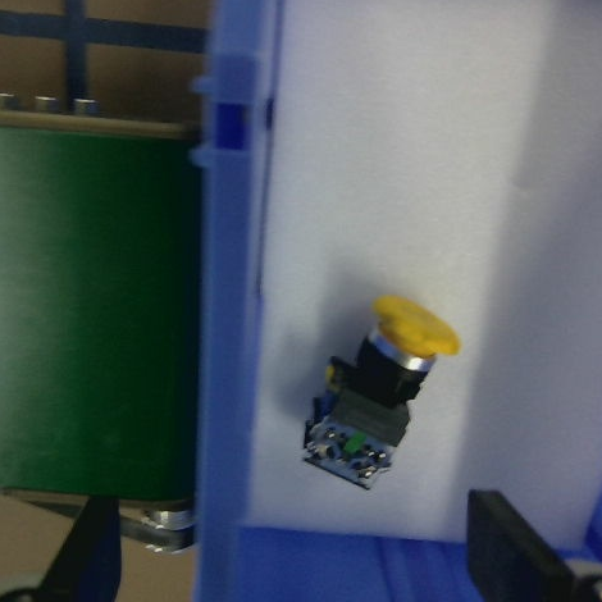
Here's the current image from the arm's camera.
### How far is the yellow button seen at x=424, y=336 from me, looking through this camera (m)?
around 0.235 metres

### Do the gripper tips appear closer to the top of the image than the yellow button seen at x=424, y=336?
no

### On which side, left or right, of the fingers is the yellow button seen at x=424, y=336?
right

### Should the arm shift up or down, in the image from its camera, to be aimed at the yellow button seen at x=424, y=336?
up

